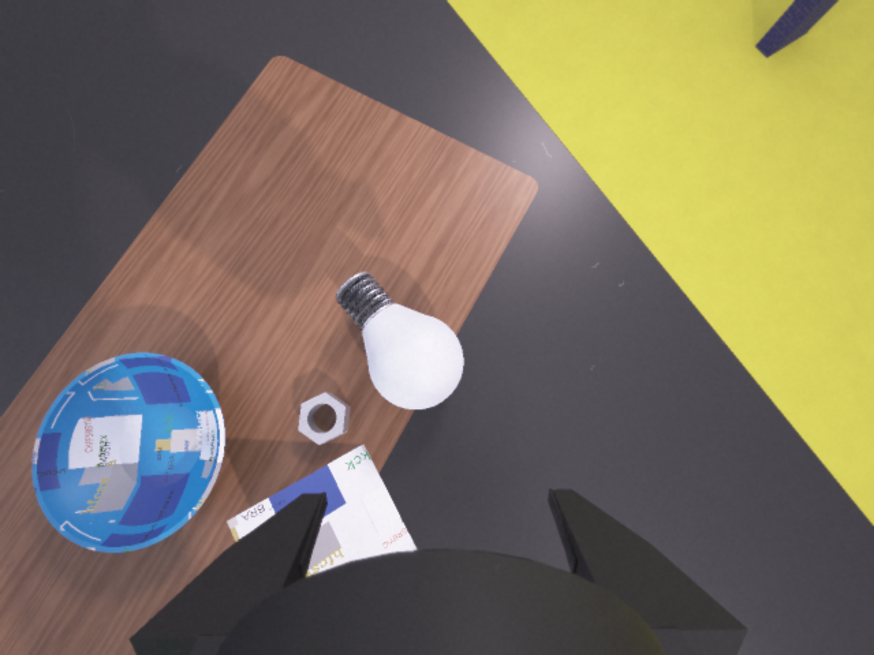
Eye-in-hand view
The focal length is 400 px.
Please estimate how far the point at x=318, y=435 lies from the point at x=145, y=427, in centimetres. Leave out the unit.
10.6
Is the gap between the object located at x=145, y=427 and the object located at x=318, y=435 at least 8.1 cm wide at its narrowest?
No
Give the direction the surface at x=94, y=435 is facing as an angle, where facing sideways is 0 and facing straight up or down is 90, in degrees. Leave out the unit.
50
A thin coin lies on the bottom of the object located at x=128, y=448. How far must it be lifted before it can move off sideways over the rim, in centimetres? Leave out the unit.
2.4
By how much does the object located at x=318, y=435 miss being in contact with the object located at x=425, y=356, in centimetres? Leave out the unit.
2.4
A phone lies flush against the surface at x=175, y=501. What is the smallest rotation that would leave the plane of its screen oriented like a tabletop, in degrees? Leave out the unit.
41
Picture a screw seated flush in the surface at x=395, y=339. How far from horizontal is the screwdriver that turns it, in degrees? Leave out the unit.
62
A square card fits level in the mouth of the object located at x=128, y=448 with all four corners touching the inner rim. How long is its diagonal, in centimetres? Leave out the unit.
9.6
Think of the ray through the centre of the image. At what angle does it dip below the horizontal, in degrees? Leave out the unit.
79
